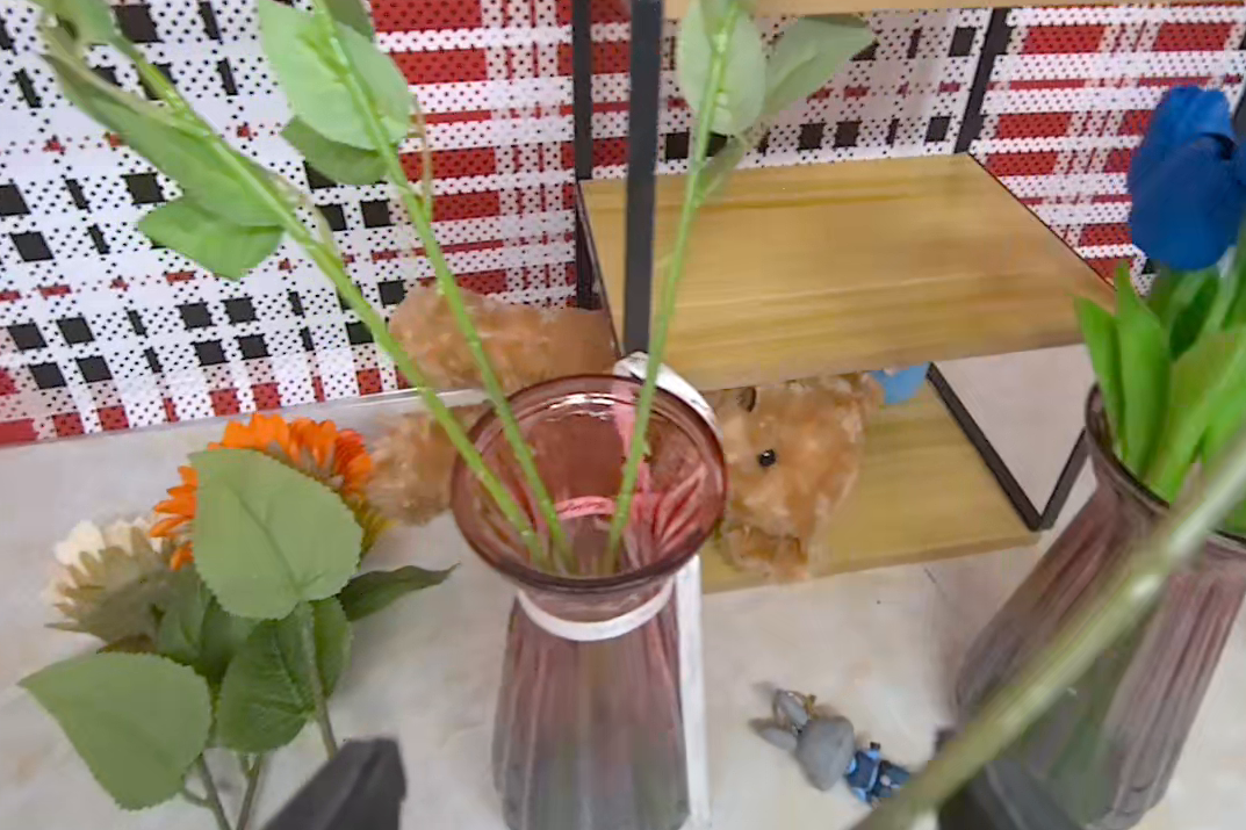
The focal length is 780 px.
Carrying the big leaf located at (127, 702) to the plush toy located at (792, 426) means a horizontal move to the right in the frame.
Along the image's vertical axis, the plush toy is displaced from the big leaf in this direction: up.
